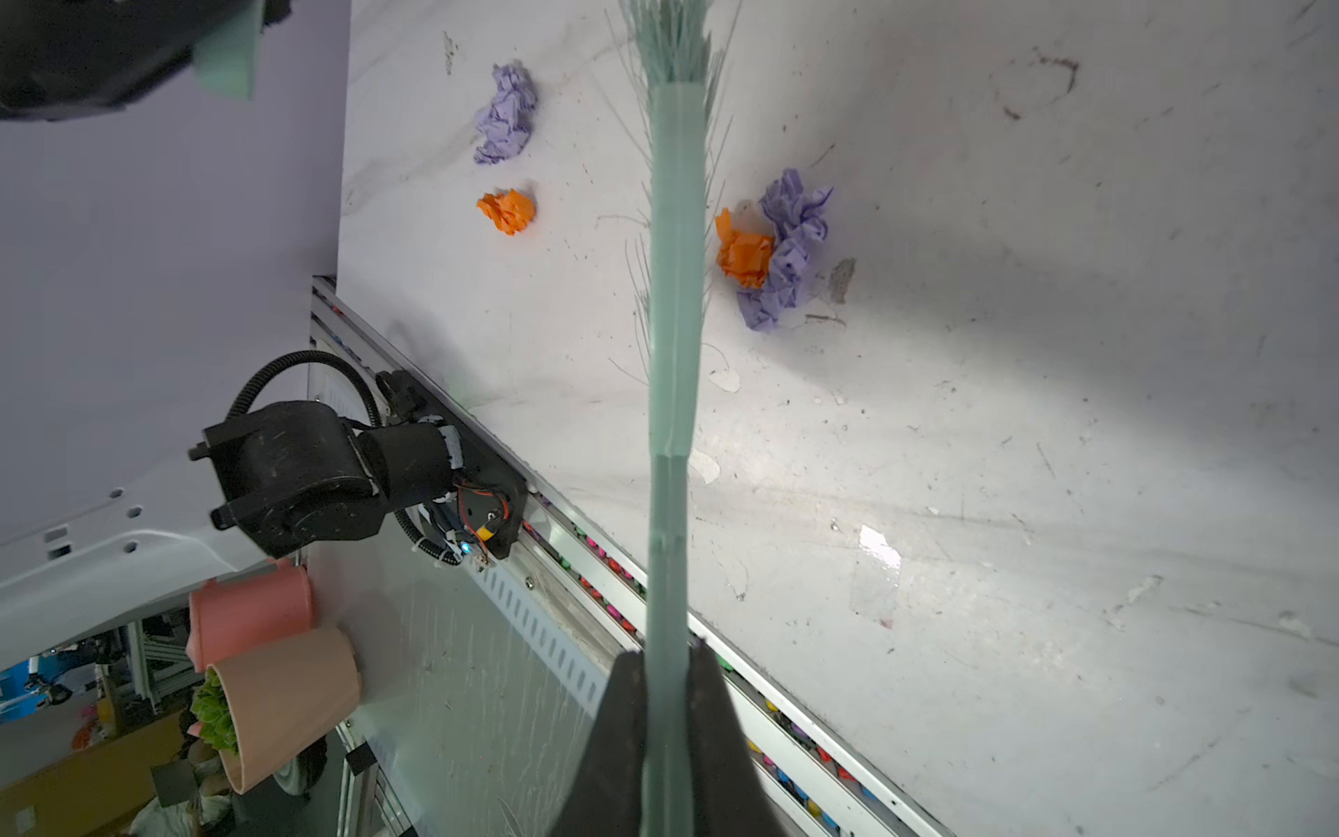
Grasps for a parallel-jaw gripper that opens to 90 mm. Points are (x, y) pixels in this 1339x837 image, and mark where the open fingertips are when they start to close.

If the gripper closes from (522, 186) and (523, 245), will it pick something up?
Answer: Yes

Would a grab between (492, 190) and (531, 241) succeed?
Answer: Yes

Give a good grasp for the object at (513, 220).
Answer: [[512, 253], [515, 178]]

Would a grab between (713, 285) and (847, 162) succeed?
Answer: Yes

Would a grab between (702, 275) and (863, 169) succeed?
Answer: Yes

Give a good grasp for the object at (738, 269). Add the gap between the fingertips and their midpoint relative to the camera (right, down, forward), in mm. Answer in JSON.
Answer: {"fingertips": [[706, 280], [867, 217]], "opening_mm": 78, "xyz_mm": [54, -66, 216]}

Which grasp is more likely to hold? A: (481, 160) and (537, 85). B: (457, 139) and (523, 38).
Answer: A

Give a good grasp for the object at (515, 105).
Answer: [[474, 170], [546, 73]]

